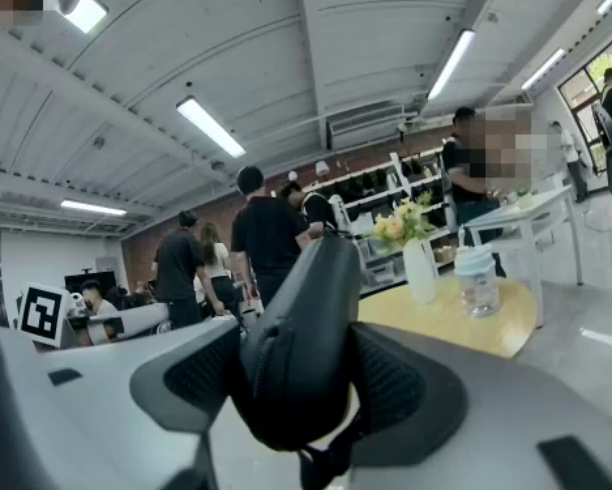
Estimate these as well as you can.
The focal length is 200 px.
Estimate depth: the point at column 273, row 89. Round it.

2.0 metres

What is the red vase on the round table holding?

The vase is white rather than red, and it holds flowers.

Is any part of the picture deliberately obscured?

Yes, an area at the upper right is pixelated.

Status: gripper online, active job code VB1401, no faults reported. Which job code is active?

VB1401

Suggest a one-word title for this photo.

Workshop

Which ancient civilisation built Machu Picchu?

The Inca

